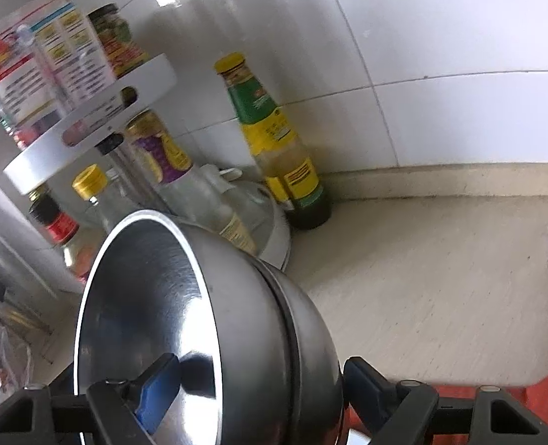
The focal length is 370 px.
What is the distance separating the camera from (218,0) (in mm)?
417

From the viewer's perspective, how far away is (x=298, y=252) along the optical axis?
0.510 meters

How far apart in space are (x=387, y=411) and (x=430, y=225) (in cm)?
39.3

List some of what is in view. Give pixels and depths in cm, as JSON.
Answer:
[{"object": "beige counter", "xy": [431, 280], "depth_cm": 37.6}, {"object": "white tiered rack", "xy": [93, 131], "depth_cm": 31.9}]

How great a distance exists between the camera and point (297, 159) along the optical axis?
0.478 meters

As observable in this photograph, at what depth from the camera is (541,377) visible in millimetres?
236

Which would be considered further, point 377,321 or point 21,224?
point 21,224

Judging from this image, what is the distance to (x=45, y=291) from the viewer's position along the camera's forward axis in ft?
1.798

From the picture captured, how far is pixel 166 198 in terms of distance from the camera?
0.385 m

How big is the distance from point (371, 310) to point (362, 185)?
0.205 metres

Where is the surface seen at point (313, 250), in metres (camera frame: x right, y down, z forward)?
(0.053, 0.038, 0.498)

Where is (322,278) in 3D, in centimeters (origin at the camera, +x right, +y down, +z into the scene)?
(6.0, 6.7, 45.1)

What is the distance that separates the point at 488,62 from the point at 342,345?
1.154 ft

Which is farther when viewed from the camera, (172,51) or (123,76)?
(172,51)

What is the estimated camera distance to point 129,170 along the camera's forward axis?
0.449 meters

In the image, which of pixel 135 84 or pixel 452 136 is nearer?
pixel 135 84

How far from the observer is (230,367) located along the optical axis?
8.0 cm

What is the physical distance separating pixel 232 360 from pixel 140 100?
32.5 cm
